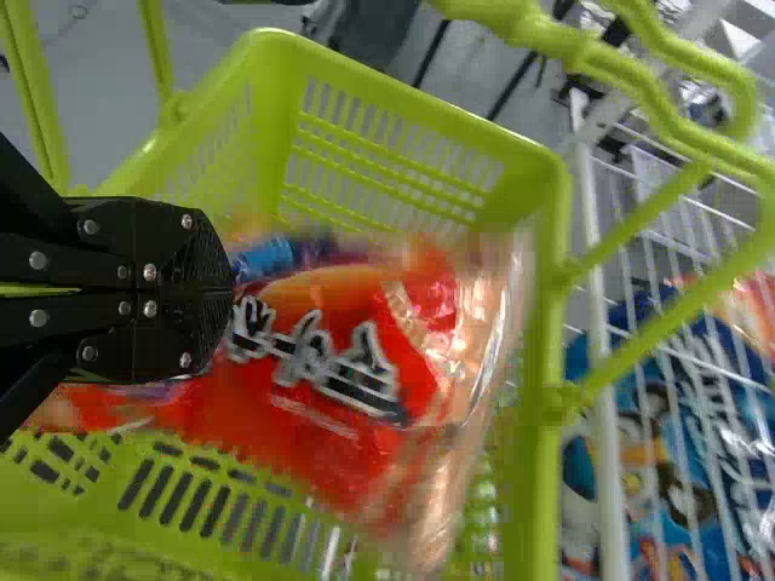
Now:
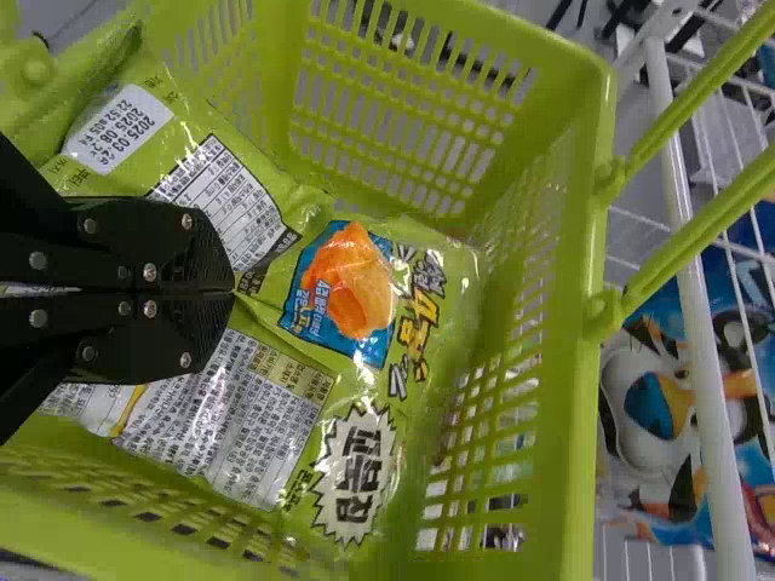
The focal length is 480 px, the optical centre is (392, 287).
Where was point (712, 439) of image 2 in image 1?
[610, 519]
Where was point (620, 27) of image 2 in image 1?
[577, 90]
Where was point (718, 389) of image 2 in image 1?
[618, 473]
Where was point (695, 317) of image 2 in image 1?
[604, 406]
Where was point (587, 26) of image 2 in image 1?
[547, 86]
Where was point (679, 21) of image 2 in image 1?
[607, 133]
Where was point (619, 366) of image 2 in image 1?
hidden
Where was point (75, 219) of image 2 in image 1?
on the gripper
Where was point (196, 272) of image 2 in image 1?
on the gripper
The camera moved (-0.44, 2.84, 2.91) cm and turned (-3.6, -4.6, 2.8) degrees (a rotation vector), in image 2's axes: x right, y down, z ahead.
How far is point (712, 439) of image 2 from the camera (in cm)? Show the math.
Match in image 1: (610, 519)
Lens distortion: small
Without the rotation = (610, 519) rotated by (3.6, 4.6, -2.8) degrees = (662, 480)
Shift in x = 662 − 712 = -50 px
Pixels from centre = 662 − 392 = 270 px
Depth = (focal length × move right − pixels from centre × move ahead) ÷ shift = (480 × (-0.44) − 270 × 2.91) ÷ (-50) = (-211.2 − 785.7) ÷ (-50) = -996.9 ÷ (-50) = 19.9 cm
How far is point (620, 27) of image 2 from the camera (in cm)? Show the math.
Match in image 1: (577, 90)
Lens distortion: small
Without the rotation = (577, 90) rotated by (3.6, 4.6, -2.8) degrees = (618, 36)
Shift in y = 36 − 27 = 9 px, too small to triangulate
Depth ≈ 219.6 cm
